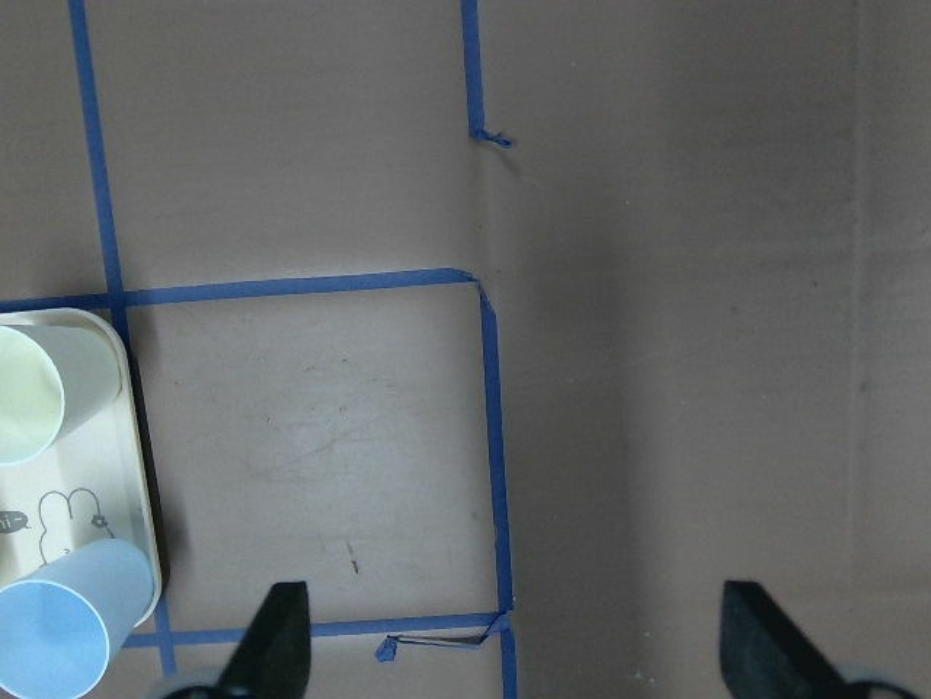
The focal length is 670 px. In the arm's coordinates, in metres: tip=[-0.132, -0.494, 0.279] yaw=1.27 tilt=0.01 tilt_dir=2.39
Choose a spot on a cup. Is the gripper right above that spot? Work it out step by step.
Cup: at (60, 372)
Going straight down, the gripper lands at: (488, 395)
Gap right in the image: about -0.235 m
Gap up in the image: about 0.032 m
Image right, in the arm's axes = (cos(yaw), sin(yaw)) = (cos(1.27), sin(1.27)) = (0.296, 0.955)
Image up, in the arm's axes = (-sin(yaw), cos(yaw)) = (-0.955, 0.296)
Move = gap right * image right + gap up * image up = -0.235 * (0.296, 0.955) + 0.032 * (-0.955, 0.296) = (-0.100, -0.215) m
Target = tip + move = (-0.132, -0.494) + (-0.100, -0.215) = (-0.232, -0.709) m
Length of the move = sqrt((-0.100)^2 + (-0.215)^2) = 0.237 m
Lined up (within 0.02 m)? 0.237 >= 0.02, so no
